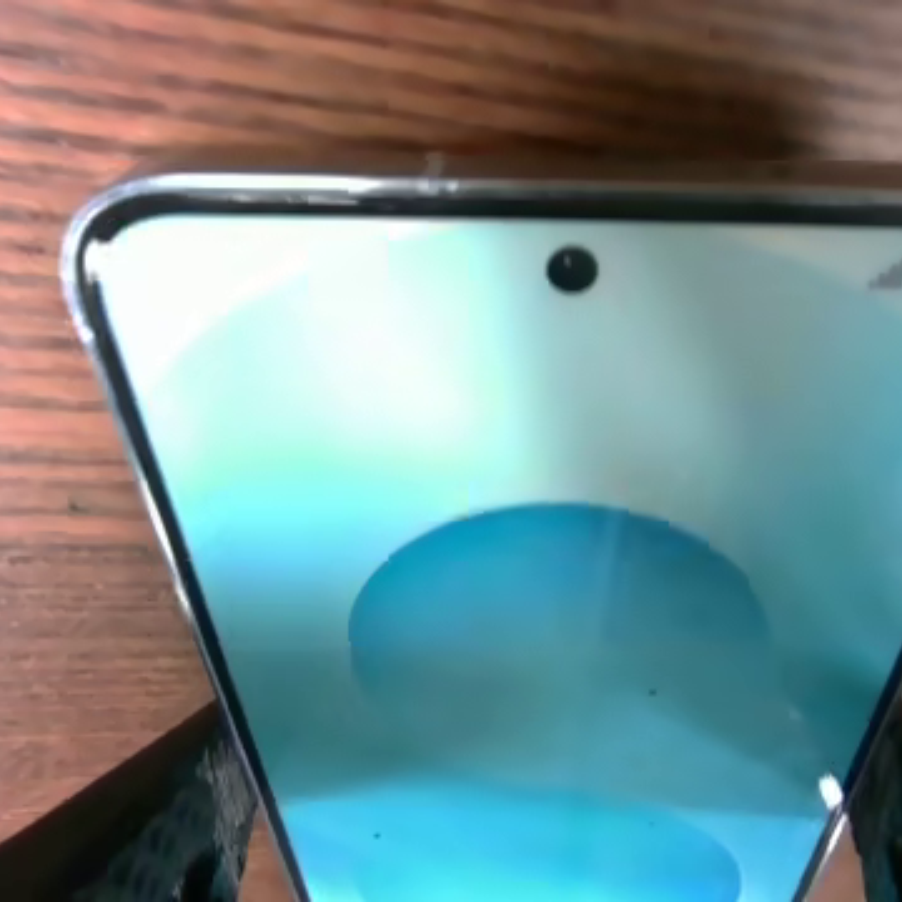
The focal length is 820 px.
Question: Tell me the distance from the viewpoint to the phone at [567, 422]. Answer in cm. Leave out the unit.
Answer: 6.0

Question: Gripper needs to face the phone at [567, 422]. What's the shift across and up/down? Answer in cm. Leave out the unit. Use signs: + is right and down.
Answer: +0.2, -4.8

